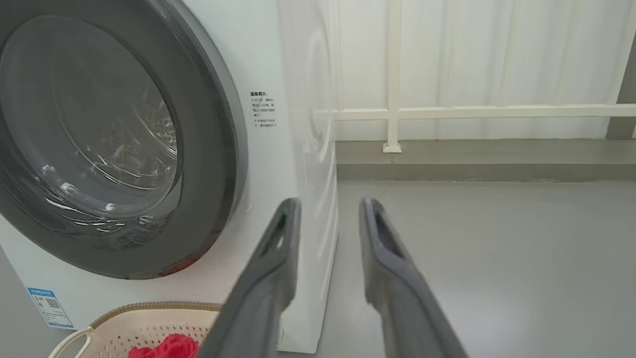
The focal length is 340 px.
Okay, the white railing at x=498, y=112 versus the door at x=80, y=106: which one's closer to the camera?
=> the door
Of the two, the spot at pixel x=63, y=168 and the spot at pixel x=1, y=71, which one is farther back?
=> the spot at pixel x=63, y=168
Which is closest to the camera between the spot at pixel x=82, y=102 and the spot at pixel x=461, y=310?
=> the spot at pixel x=82, y=102
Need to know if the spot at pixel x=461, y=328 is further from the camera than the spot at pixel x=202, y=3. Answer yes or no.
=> yes
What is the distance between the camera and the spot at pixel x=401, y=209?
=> about 1.085 metres
